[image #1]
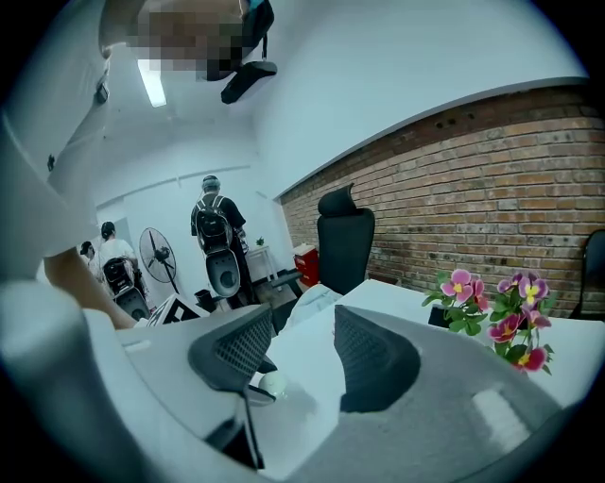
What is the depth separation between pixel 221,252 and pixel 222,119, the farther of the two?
~0.6 metres.
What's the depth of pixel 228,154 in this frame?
~2.1 metres.
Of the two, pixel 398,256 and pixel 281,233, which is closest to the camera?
Pixel 398,256.
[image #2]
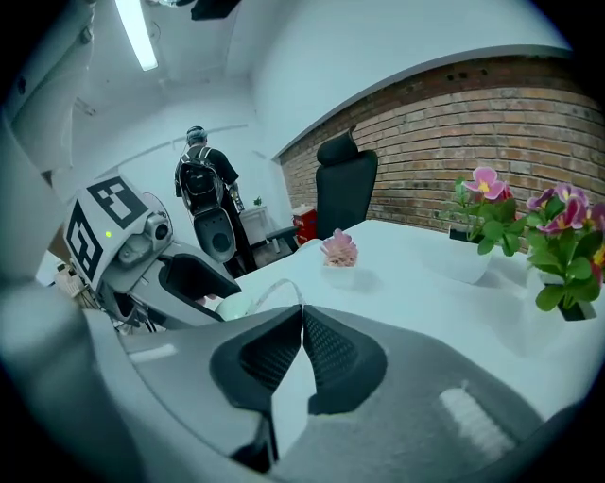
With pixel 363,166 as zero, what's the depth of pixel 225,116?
~1.1 metres.
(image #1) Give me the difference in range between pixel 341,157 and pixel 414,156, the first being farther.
~0.4 metres.
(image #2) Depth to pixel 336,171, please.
~0.8 metres.
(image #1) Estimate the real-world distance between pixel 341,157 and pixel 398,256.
~0.9 metres.
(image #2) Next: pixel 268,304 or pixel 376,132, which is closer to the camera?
Pixel 268,304.
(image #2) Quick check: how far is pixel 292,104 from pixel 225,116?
~1.3 metres.
